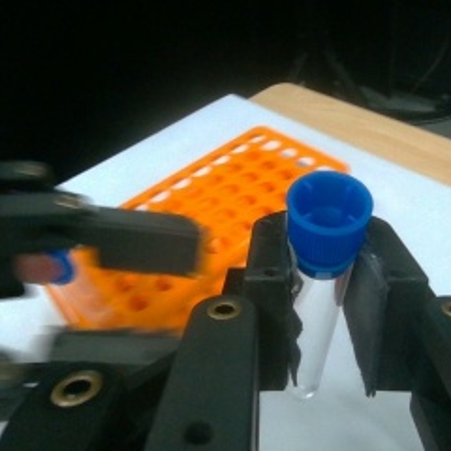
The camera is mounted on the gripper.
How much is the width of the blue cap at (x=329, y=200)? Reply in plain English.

The true width of the blue cap at (x=329, y=200) is 1.2 centimetres.

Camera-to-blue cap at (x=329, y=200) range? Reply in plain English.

The distance from the camera to the blue cap at (x=329, y=200) is 7.0 centimetres.

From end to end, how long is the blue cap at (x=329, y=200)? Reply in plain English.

The real-world length of the blue cap at (x=329, y=200) comes to approximately 1.9 centimetres.

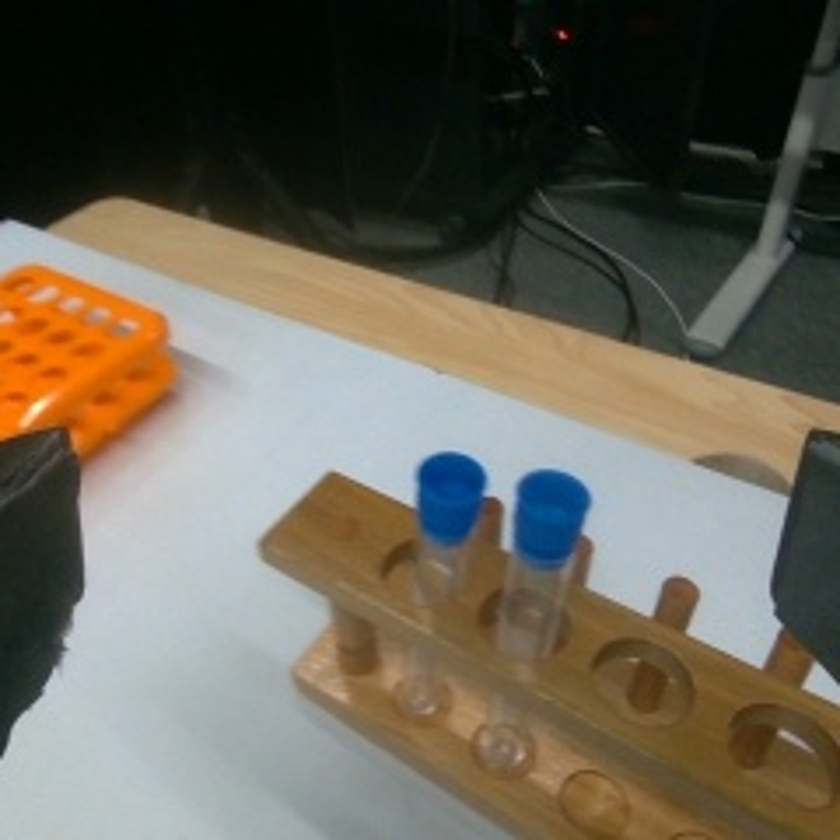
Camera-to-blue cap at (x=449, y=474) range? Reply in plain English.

The distance from the camera to the blue cap at (x=449, y=474) is 17.8 centimetres.

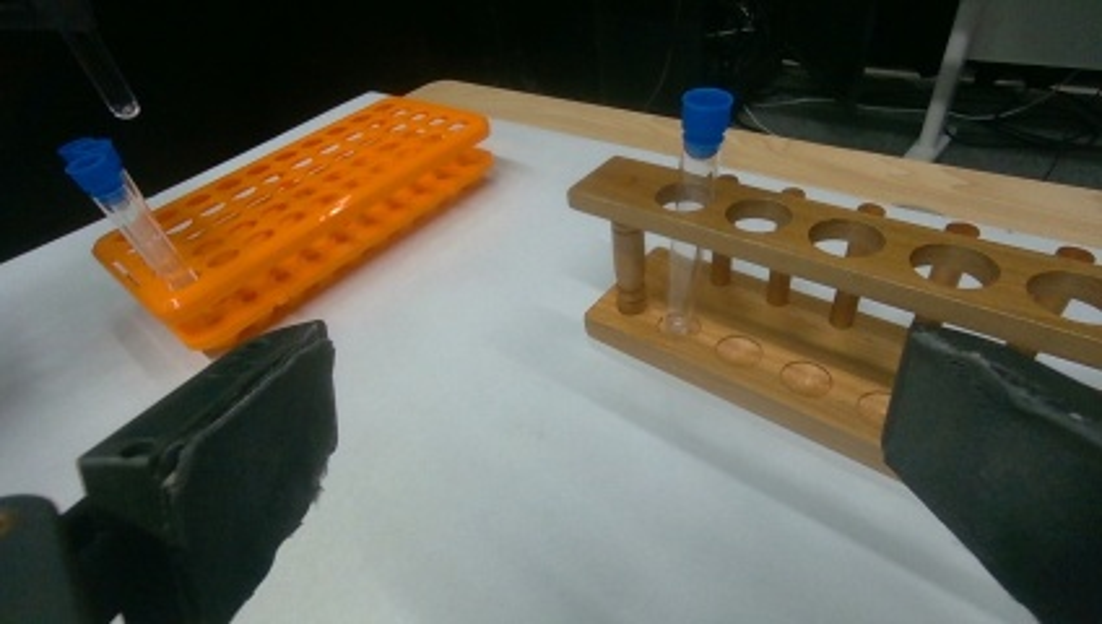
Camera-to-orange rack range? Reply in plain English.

The distance from the camera to the orange rack is 34.1 centimetres.

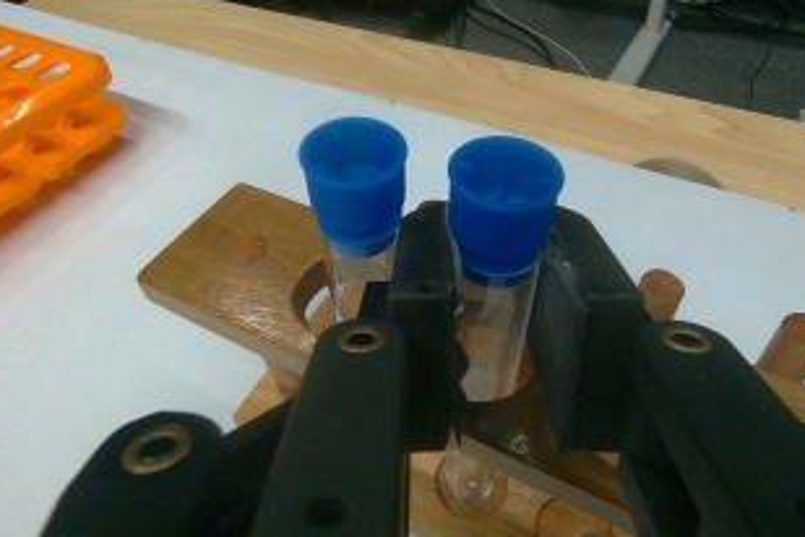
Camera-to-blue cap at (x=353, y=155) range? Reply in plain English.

The distance from the camera to the blue cap at (x=353, y=155) is 7.6 centimetres.

